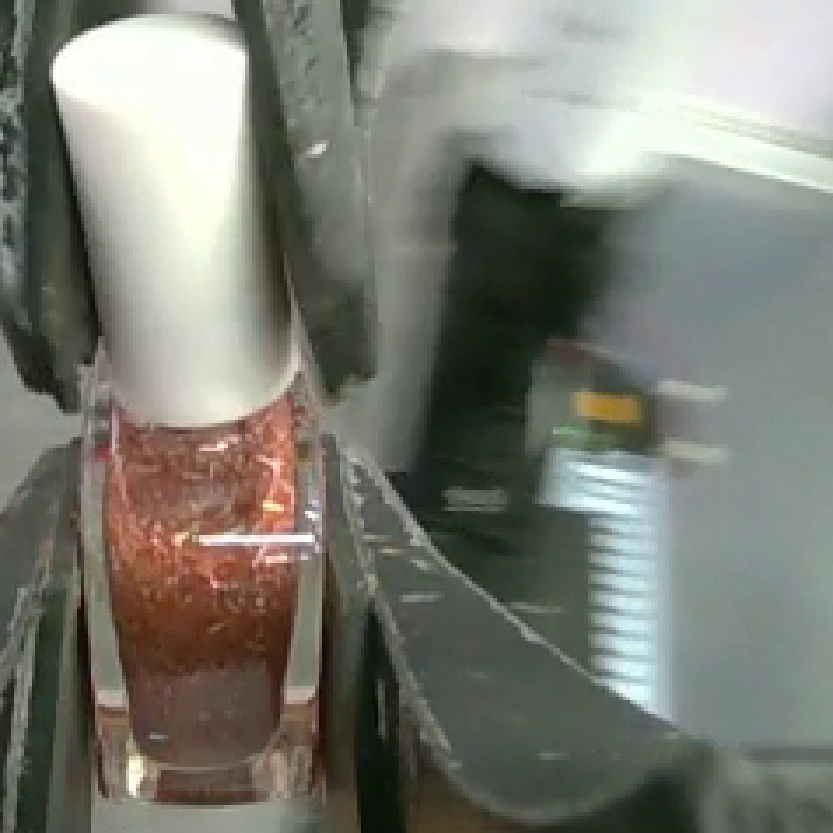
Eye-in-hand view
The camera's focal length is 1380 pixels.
Q: Which of the two, the glitter nail polish bottle or the white cap at (152, 92), is wider in reality? Format: JSON
A: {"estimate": "glitter nail polish bottle"}
Q: From the glitter nail polish bottle at (204, 488), in which camera directions and by how much does the white cap at (152, 92) lie? Left/right, up/down, forward/back please. [mm] Positive means left and up and forward. Format: JSON
A: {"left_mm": 4, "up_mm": 30, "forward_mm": -10}
